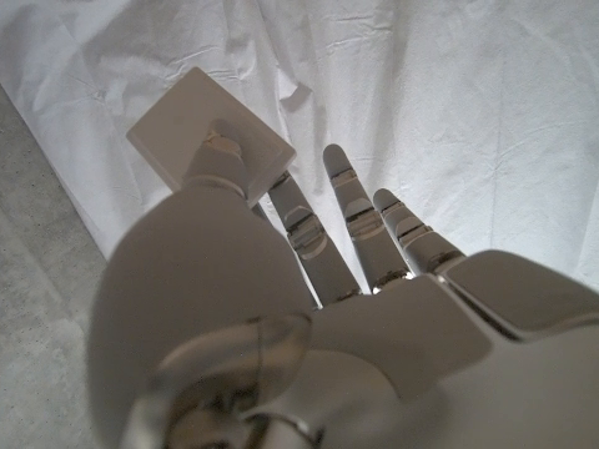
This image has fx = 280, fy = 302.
What is the Euclidean distance between the spot at (x=3, y=21) and the spot at (x=21, y=336)? (in cm) 73.1 cm
ok so the spot at (x=55, y=382) and the spot at (x=396, y=171), which one is further away from the camera in this shot the spot at (x=55, y=382)
Which is closer to where the photo was taken from, the spot at (x=21, y=336) or the spot at (x=71, y=262)? the spot at (x=21, y=336)
How far is it from the spot at (x=71, y=262) over to the spot at (x=396, y=171)? (in cm) 102.2 cm
From this vantage point, how far off is the spot at (x=544, y=165)? (in cm) 61.5 cm
Estimate depth: the spot at (x=3, y=21). (in cm) 65.2 cm
Measure the straight-line distance from the spot at (x=544, y=165) to the spot at (x=406, y=181). (in cm) 28.8 cm
How far is the spot at (x=406, y=181) from where the picture was taken? (in cm) 67.6 cm
